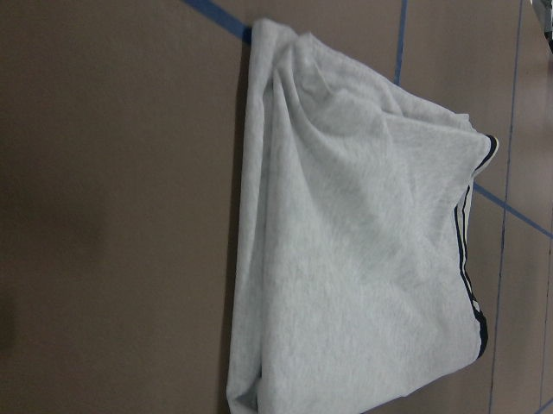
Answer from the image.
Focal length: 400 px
Query: Give me the difference in range between point (492, 25) and point (22, 25), the first being farther. Use mm.
Result: Roughly 417 mm.
Query: What depth does the camera see point (98, 346) at, in mm?
Result: Approximately 186 mm.
Query: How far is point (234, 275) from me, looking through this camera, in mm?
Result: 244 mm or so.
Query: Quick one: point (351, 294) nearer the lens than point (20, 173)?
Result: No
Query: What distance separates point (369, 299) from the camera, in mm?
Result: 326 mm, roughly.
